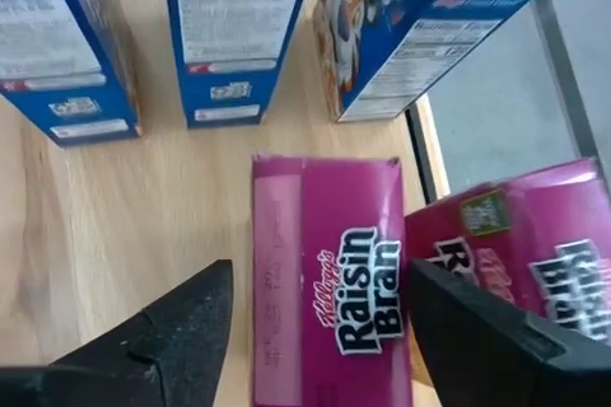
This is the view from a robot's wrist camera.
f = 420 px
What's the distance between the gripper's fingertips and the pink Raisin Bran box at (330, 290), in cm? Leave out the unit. 0.8
